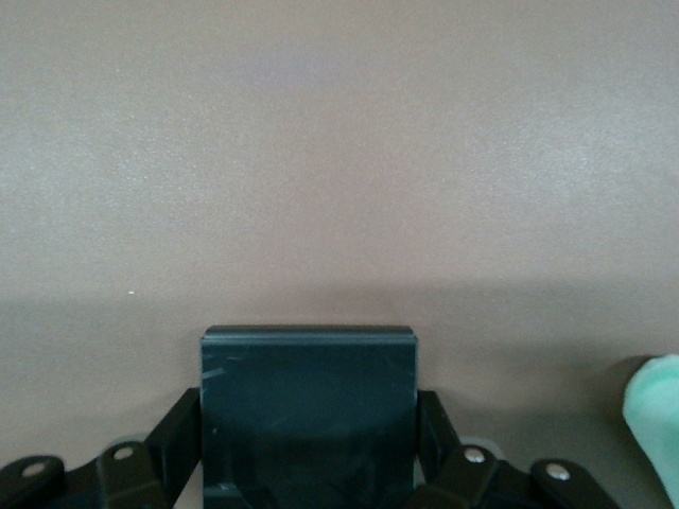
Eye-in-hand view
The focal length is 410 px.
(1) Work out how far the black phone at (x=307, y=414) is from the camera's viewpoint. Use millimetres. Reply in plain English.
Solution: Maybe 135 mm.
(2) Distance of the surface at (x=655, y=108) from camera < 80 mm?
Solution: No
(3) the depth at the surface at (x=207, y=244)? Use millimetres. Reply in plain English.
Solution: Somewhere near 149 mm.
(4) Calculate the distance from the black phone at (x=307, y=414) to the surface at (x=611, y=75). Use millimetres. Reply in plain English.
Solution: approx 166 mm
(5) How far is it from the surface at (x=375, y=383) over to the surface at (x=54, y=309)? Use millimetres. Reply in plain English.
Solution: They're about 118 mm apart.
(6) Please tell me the depth of the surface at (x=611, y=75) as seen from the camera. Use millimetres. Reply in plain English.
Solution: Somewhere near 153 mm.
(7) How far off is the surface at (x=375, y=383) from whoever took this picture? Use millimetres. Reply in plain English.
Solution: Depth: 136 mm.
(8) How far from the surface at (x=207, y=244) is the surface at (x=381, y=179)? Use millimetres. Reply in plain English.
Solution: It comes to 68 mm.
